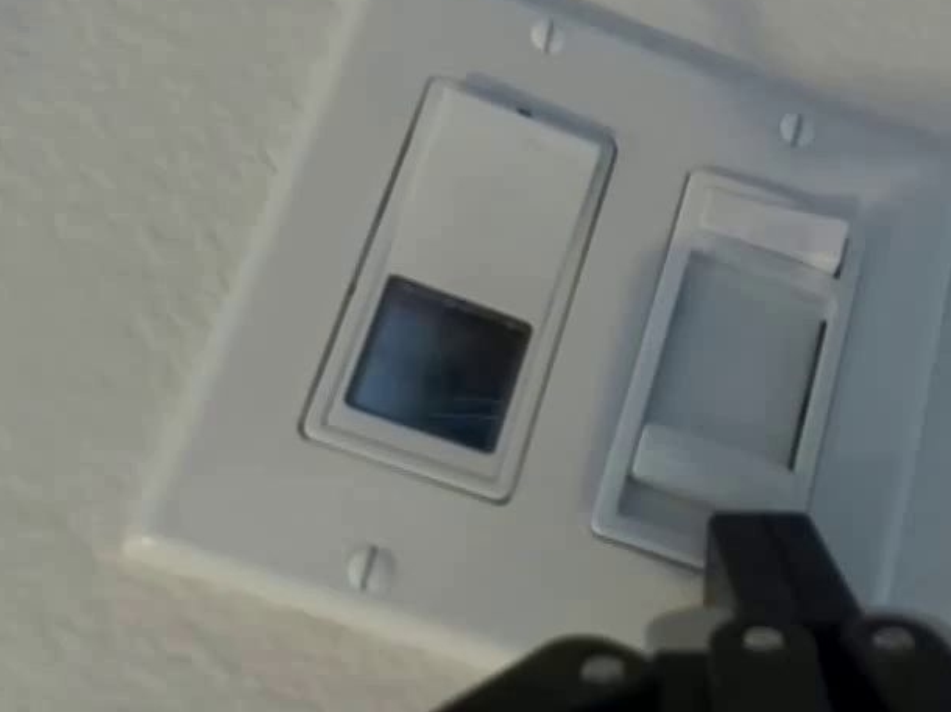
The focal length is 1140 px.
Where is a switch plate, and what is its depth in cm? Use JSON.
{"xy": [596, 356], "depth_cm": 18.4}
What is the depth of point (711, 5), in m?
0.21
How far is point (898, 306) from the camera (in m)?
0.20
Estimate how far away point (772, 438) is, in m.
0.19
